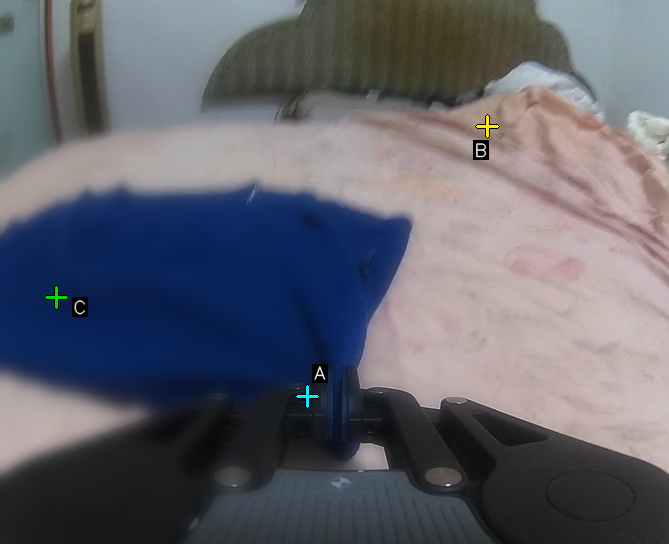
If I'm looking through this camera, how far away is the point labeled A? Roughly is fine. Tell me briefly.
102mm.

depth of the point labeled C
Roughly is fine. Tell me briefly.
Roughly 187mm from the viewpoint.

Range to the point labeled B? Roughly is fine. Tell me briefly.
629mm from the camera.

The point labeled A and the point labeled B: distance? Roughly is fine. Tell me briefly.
Roughly 694mm.

